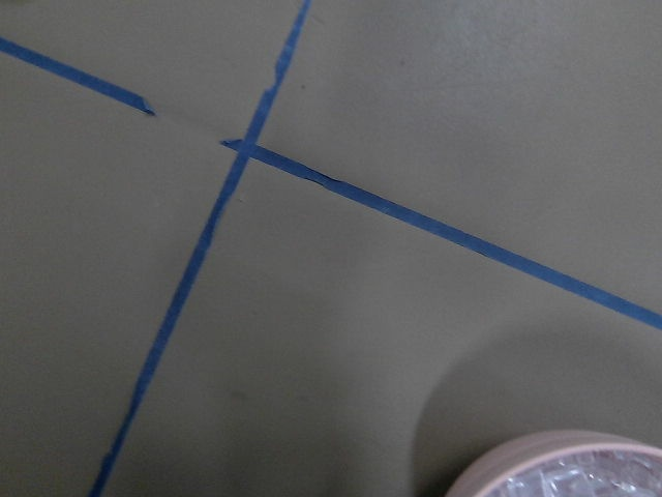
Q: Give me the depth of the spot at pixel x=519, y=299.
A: about 33.9 cm
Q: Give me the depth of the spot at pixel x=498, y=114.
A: about 33.9 cm
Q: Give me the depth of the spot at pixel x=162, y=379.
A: about 34.8 cm
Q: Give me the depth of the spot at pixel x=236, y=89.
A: about 34.6 cm
